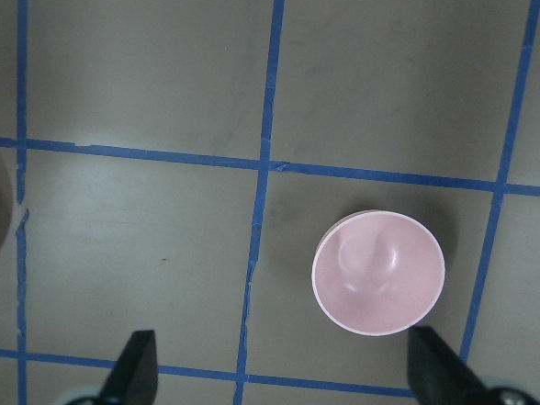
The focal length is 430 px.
Q1. How far in the gripper's pointing direction does the small pink bowl located at (377, 274) lie beyond the fingertips? Use millimetres.
A1. 279

Q2. Is the small pink bowl located at (377, 274) positioned to the left or right of the gripper in this frame?
A2. right

